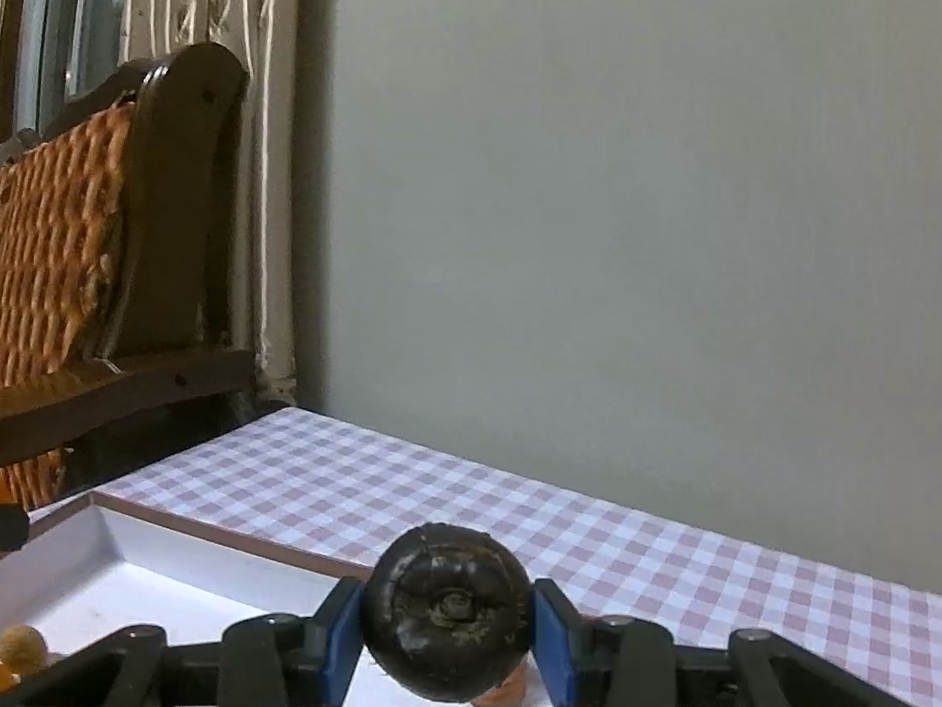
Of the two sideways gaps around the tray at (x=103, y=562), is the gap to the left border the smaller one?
yes

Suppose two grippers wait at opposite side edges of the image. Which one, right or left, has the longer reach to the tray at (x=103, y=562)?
right

